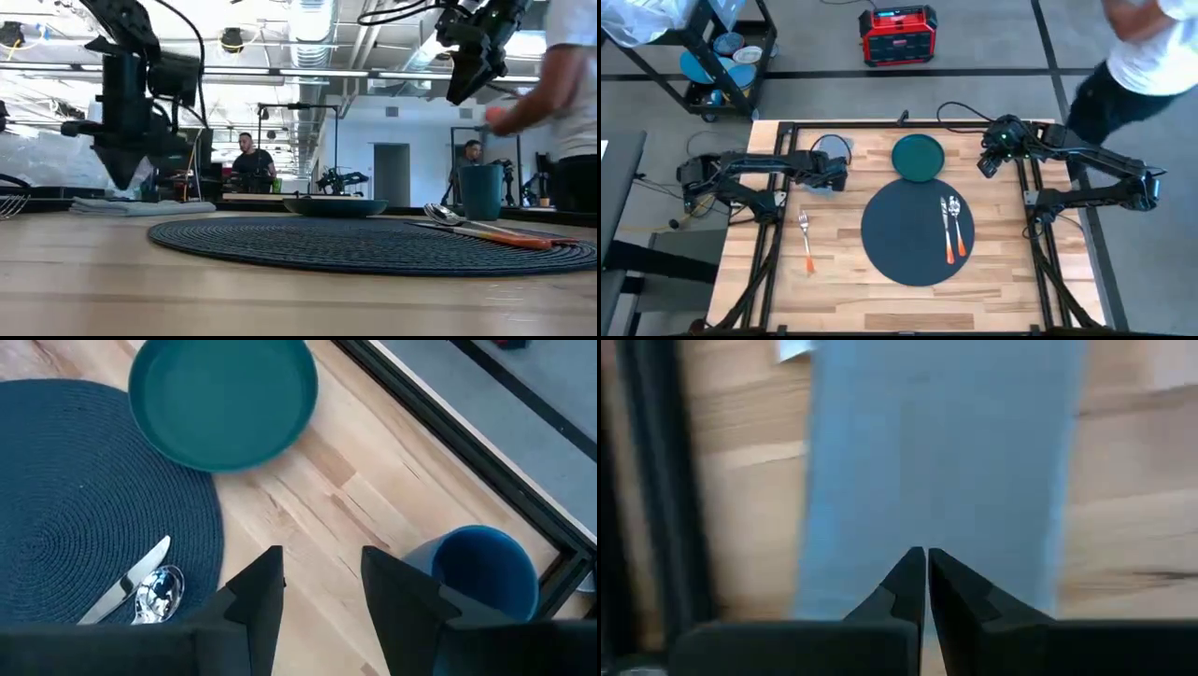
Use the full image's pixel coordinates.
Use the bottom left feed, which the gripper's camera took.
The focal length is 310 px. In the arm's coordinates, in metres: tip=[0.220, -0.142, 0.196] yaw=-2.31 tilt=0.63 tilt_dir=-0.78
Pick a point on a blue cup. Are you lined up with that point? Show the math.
Blue cup: at (483, 569)
Where the gripper would land if lowered vertically: (299, 582)
Error right in the image: about 0.160 m
Error up in the image: about 0.010 m
Image right, in the arm's axes = (cos(yaw), sin(yaw)) = (cos(-2.31), sin(-2.31)) = (-0.674, -0.739)
Image up, in the arm's axes = (-sin(yaw), cos(yaw)) = (0.739, -0.674)
Move = error right * image right + error up * image up = 0.160 * (-0.674, -0.739) + 0.010 * (0.739, -0.674) = (-0.100, -0.125) m
Target = tip + move = (0.220, -0.142) + (-0.100, -0.125) = (0.120, -0.267) m
Length of the move = sqrt((-0.100)^2 + (-0.125)^2) = 0.160 m
Lined up (within 0.02 m)? 0.160 >= 0.02, so no
